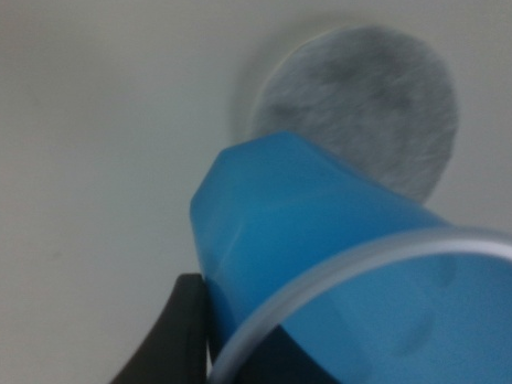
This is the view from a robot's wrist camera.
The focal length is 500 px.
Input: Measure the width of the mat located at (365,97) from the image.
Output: 6.3 cm
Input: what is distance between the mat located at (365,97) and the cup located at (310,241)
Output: 9.3 cm
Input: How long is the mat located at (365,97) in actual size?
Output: 8.9 cm
